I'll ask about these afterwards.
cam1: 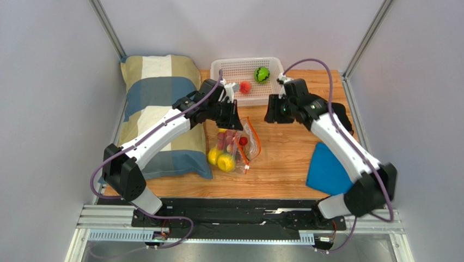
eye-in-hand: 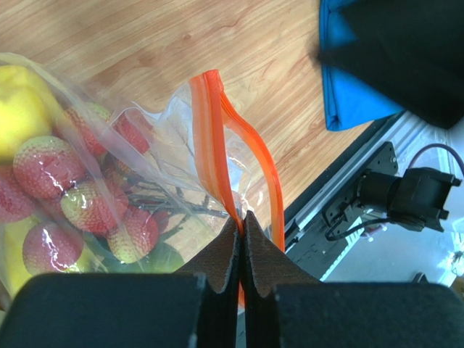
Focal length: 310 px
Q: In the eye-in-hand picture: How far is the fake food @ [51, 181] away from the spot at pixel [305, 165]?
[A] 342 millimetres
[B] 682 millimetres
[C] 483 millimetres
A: A
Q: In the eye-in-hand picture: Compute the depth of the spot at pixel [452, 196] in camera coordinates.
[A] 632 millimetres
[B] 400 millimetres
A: B
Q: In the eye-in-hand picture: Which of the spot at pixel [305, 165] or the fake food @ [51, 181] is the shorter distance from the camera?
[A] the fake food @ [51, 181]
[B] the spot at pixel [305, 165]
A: A
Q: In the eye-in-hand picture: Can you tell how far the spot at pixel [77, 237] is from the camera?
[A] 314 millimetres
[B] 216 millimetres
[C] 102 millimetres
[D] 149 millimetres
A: B
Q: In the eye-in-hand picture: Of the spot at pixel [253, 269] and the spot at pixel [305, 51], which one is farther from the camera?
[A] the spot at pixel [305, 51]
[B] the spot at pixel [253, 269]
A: A
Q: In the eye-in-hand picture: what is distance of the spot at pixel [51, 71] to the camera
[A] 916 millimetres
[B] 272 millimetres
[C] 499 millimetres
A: B
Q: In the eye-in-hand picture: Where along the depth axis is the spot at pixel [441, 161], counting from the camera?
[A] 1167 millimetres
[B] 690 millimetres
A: B
